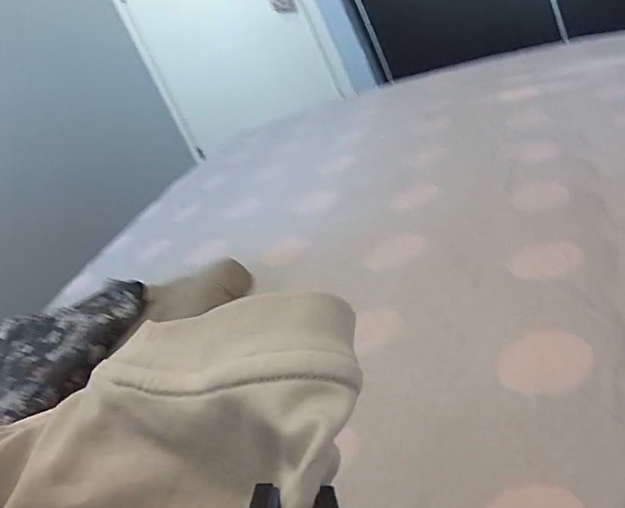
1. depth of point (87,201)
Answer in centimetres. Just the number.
225.8
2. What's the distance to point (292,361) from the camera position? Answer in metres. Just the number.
0.138
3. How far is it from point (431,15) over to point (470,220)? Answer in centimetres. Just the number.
187.8
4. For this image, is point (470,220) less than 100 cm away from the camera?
Yes
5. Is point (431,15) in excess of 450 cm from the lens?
No
